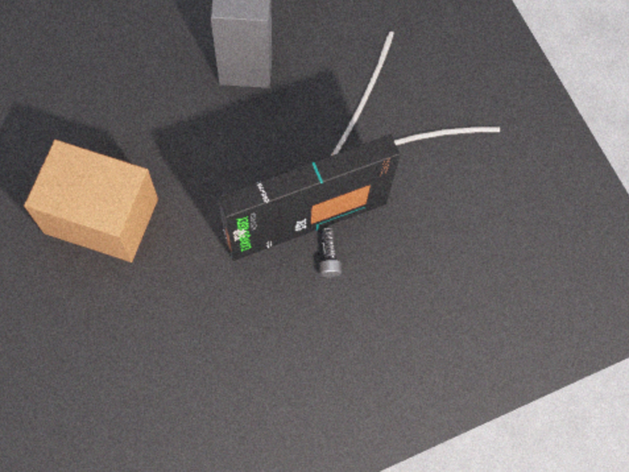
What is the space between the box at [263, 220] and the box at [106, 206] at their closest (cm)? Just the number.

7

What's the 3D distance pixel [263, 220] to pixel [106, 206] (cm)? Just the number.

13

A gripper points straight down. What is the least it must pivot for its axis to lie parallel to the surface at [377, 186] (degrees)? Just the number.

0

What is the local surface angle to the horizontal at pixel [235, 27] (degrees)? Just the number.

90

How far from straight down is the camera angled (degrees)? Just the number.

19

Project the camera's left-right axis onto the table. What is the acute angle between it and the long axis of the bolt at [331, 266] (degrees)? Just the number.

86

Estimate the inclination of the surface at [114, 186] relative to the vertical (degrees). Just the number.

90

